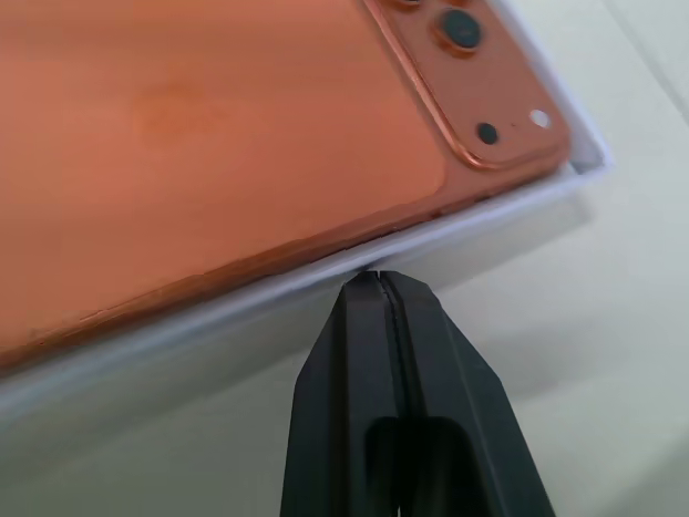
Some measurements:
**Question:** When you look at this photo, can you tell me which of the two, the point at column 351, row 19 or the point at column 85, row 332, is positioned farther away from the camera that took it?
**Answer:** the point at column 351, row 19

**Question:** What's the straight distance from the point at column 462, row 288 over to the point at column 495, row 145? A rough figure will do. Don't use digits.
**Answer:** thirty-seven millimetres

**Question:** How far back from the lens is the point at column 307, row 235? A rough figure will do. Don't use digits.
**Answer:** eighty-six millimetres

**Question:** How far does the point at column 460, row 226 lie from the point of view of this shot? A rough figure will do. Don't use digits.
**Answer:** one hundred seven millimetres

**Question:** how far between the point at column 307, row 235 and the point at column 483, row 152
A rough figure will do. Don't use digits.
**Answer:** fifty millimetres

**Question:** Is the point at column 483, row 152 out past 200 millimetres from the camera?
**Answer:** no

